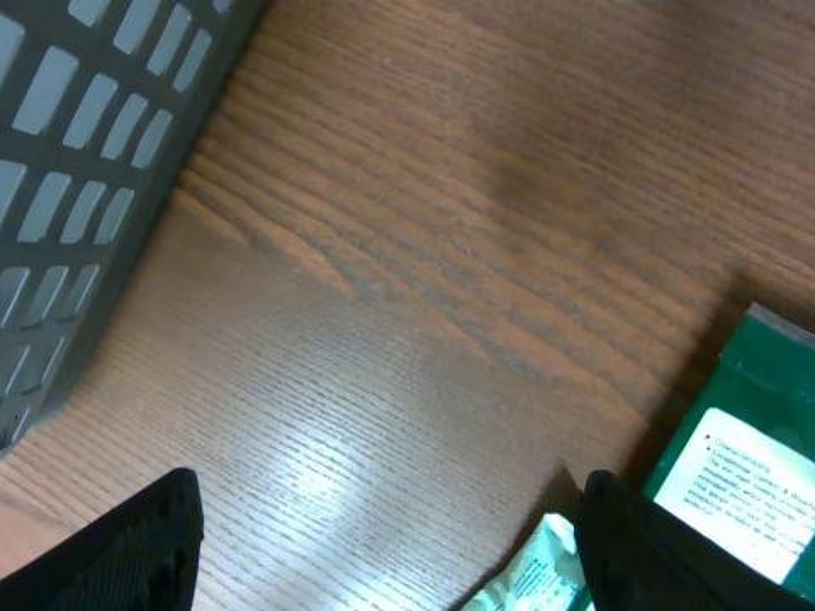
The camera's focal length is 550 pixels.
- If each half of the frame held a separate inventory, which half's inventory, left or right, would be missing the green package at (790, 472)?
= left
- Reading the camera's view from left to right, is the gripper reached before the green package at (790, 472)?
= yes
